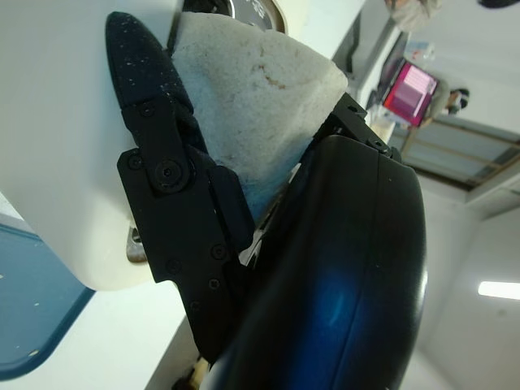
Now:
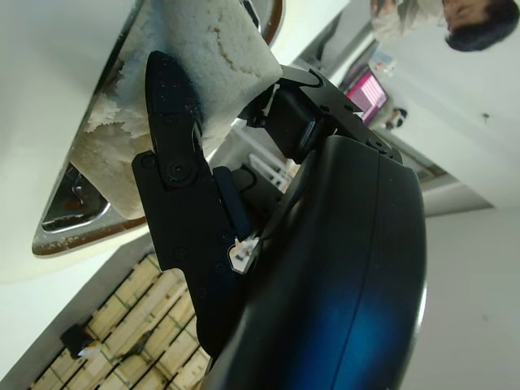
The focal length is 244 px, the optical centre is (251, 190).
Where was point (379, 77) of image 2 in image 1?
[421, 65]
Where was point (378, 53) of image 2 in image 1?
[410, 43]
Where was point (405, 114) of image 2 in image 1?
[467, 93]
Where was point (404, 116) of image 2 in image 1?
[467, 95]
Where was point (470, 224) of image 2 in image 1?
out of view
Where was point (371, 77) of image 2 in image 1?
[412, 68]
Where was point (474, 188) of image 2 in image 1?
out of view
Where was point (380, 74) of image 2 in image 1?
[421, 62]
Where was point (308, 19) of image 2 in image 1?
[323, 36]
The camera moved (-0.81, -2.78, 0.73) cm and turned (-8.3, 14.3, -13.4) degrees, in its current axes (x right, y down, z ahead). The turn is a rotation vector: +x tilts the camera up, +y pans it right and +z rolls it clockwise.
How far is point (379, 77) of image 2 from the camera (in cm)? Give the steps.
Same point in image 1: (421, 65)
Lens distortion: small
With the camera's turn undone = (421, 65) rotated by (8.3, -14.3, 13.4) degrees = (376, 74)
Parallax in x = 376 - 379 = -3 px, too small to triangulate
Depth ≈ 147.1 cm
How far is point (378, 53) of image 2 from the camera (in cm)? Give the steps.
Same point in image 1: (410, 43)
Lens distortion: small
With the camera's turn undone = (410, 43) rotated by (8.3, -14.3, 13.4) degrees = (374, 49)
Parallax in x = 374 - 378 = -4 px, too small to triangulate
Depth ≈ 139.0 cm
